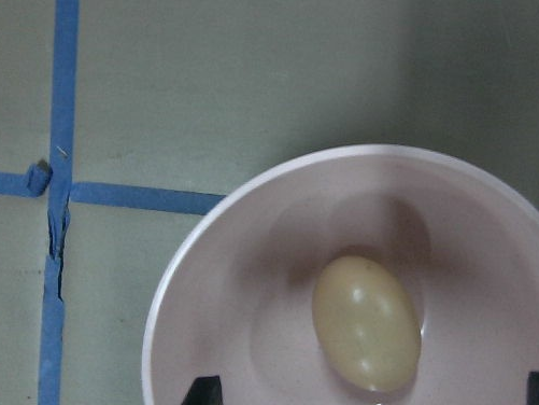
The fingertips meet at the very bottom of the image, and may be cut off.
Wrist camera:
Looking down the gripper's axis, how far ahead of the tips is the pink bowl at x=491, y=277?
4.3 cm

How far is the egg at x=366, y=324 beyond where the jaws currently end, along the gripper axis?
3.5 cm

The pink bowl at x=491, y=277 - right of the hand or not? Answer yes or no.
yes

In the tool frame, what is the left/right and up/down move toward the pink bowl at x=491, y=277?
right by 5.2 cm; up by 2.5 cm

